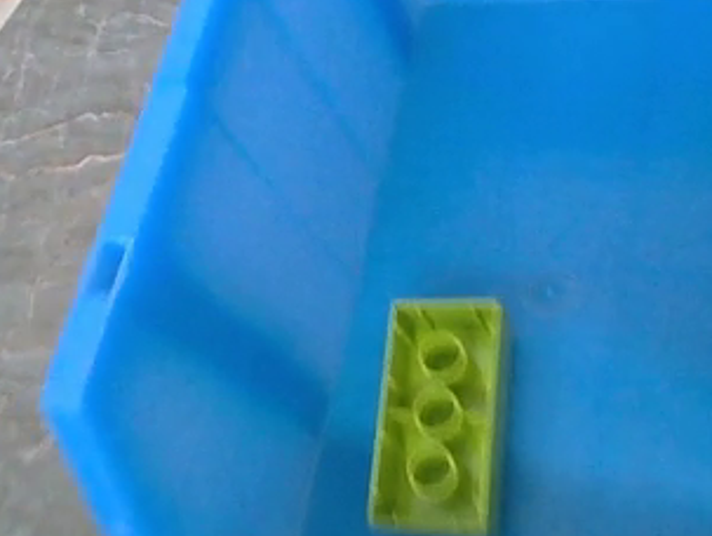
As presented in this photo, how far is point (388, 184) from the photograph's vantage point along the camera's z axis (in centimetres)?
31.1

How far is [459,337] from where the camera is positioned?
0.26 meters

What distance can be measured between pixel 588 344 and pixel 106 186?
19.8 centimetres

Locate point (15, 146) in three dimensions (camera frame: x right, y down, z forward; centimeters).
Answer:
(-14.4, -5.1, 39.0)

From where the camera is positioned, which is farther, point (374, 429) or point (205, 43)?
point (374, 429)

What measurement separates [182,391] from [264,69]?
8.5 cm

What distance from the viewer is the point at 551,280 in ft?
0.91

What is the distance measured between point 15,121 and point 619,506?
0.965 ft

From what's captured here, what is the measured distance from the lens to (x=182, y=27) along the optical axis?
0.722 ft

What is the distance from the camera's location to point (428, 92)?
32.1 centimetres

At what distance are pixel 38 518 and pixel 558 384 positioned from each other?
178 mm

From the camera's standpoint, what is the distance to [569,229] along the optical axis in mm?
283

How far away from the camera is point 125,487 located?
0.643 ft

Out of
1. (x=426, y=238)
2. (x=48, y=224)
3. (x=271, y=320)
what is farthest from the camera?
(x=48, y=224)

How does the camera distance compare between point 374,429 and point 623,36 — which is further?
point 623,36

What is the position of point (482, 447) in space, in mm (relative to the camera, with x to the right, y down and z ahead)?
(34, 48, 243)

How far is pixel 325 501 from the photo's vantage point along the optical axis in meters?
0.27

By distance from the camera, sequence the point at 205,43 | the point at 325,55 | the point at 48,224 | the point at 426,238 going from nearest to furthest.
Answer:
the point at 205,43 → the point at 325,55 → the point at 426,238 → the point at 48,224

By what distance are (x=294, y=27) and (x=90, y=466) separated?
12.7cm

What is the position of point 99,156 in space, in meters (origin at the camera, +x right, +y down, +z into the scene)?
(-0.103, -0.045, 0.371)

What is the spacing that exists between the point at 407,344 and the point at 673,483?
3.21 inches

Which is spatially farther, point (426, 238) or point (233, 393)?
point (426, 238)

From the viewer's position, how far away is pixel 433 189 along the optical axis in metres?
0.30
